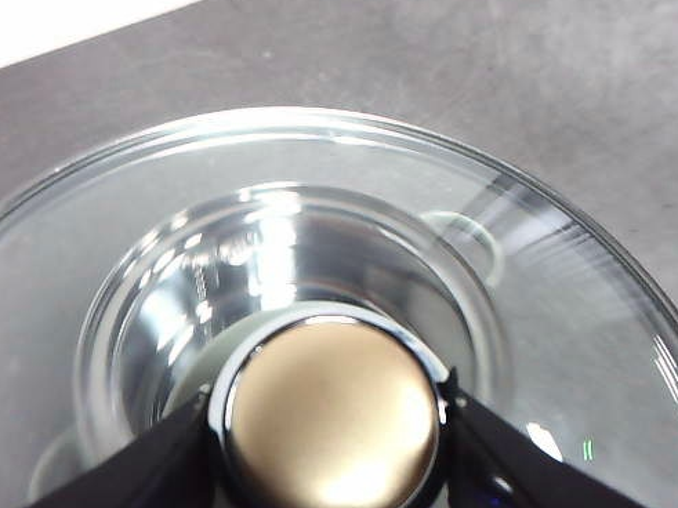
(1) The knob @ (332,441) — depth? [centimeters] Digits only.
Solution: 10.4
(2) The point at (362,501) — depth? [centimeters] Digits only.
Solution: 10.0
(3) The point at (519,105) — depth? [centimeters] Digits only.
Solution: 71.7
(4) The point at (481,119) — depth? [centimeters] Digits only.
Solution: 69.7
(5) The point at (363,367) — depth? [centimeters] Digits only.
Solution: 11.1
(6) The point at (54,152) — depth? [centimeters] Digits only.
Solution: 62.2
(7) How much distance lies between the point at (662,25) and the knob @ (332,441), point to point? [centimeters] Digits only.
Solution: 90.2
(8) farther from camera: the point at (662,25) or the point at (528,454)?
Solution: point at (662,25)
